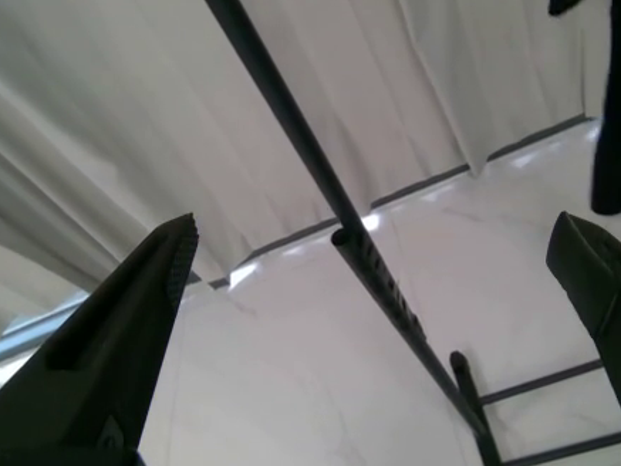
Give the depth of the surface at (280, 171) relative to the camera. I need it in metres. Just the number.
1.37
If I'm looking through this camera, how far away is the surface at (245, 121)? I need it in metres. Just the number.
1.25
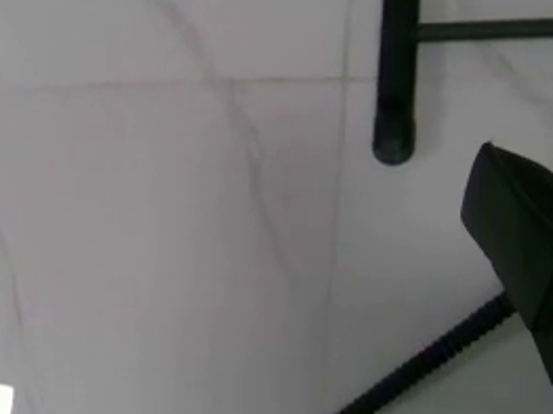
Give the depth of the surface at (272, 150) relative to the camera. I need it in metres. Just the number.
0.74
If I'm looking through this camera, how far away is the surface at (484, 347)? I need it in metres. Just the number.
0.67
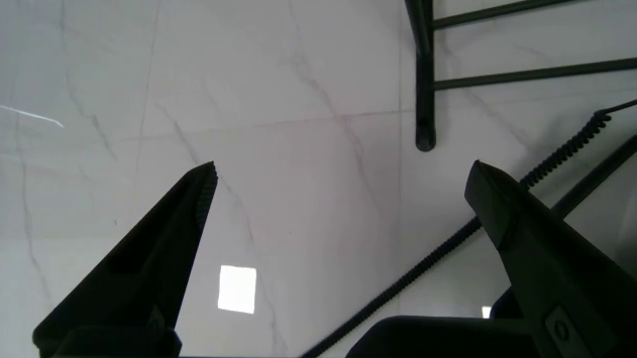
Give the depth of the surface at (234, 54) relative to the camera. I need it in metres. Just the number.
0.91
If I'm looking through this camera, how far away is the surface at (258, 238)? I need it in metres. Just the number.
0.78
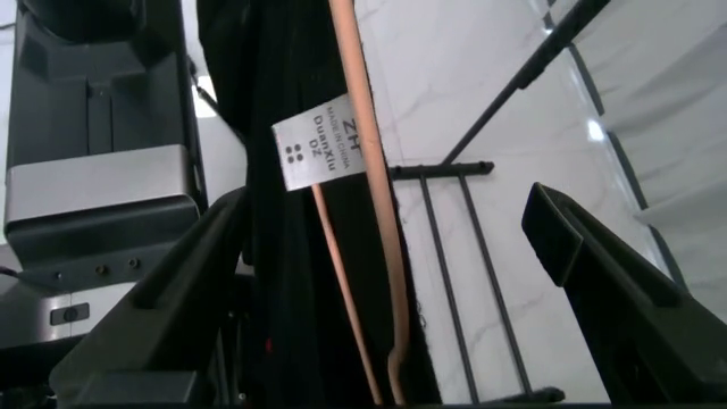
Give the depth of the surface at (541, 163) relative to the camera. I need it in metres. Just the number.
1.33
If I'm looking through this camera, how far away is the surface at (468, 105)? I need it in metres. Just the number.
1.35
